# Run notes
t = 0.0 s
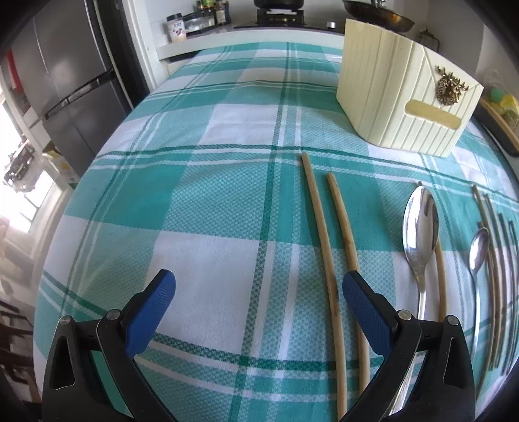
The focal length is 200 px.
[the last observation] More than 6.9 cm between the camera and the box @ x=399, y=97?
Yes

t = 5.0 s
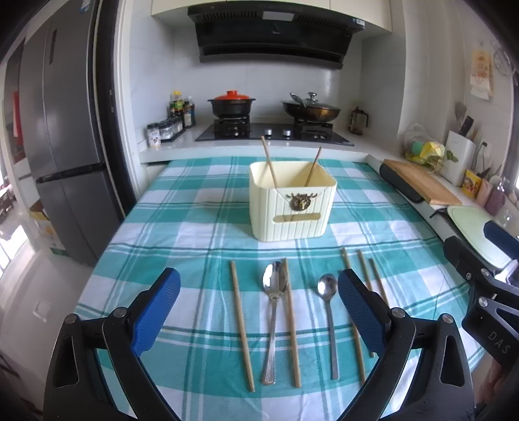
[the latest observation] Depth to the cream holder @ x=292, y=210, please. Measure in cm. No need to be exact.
Approx. 37 cm

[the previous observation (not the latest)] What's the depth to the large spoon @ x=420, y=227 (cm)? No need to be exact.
Approx. 11 cm

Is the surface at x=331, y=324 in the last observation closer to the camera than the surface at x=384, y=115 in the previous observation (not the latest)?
No

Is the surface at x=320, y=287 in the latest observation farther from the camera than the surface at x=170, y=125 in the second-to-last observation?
Yes

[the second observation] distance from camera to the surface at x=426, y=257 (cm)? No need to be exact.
Approx. 36 cm

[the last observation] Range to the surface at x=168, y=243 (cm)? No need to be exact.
Approx. 40 cm

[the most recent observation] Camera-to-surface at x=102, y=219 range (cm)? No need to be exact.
Approx. 87 cm

